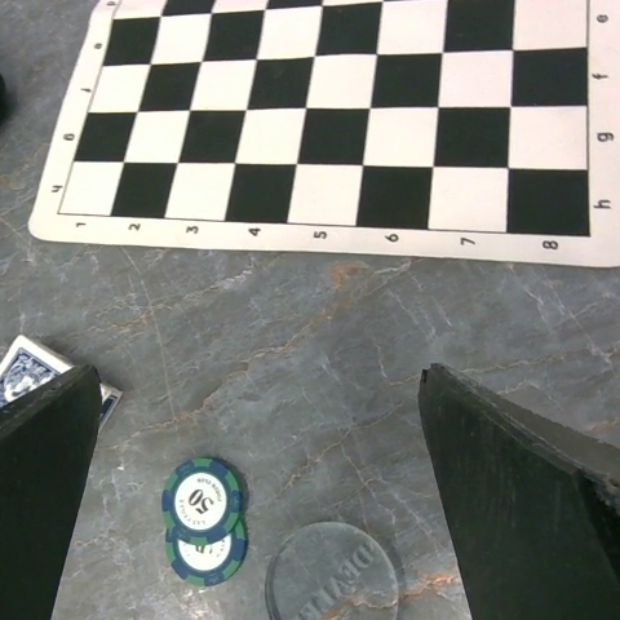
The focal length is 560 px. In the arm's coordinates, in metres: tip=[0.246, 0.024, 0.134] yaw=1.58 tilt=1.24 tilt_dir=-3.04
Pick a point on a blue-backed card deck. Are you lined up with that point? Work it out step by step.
Blue-backed card deck: pixel (32, 364)
Going straight down, the gripper lands at: (330, 433)
Gap right in the image: about -0.155 m
Gap up in the image: about 0.038 m
Image right, in the arm's axes = (cos(yaw), sin(yaw)) = (cos(1.58), sin(1.58)) = (-0.009, 1.000)
Image up, in the arm's axes = (-sin(yaw), cos(yaw)) = (-1.000, -0.009)
Move = gap right * image right + gap up * image up = -0.155 * (-0.009, 1.000) + 0.038 * (-1.000, -0.009) = (-0.037, -0.155) m
New position = tip + move = (0.246, 0.024) + (-0.037, -0.155) = (0.209, -0.131) m
Length of the move = sqrt((-0.037)^2 + (-0.155)^2) = 0.159 m
Lined up (within 0.02 m)? 0.159 >= 0.02, so no
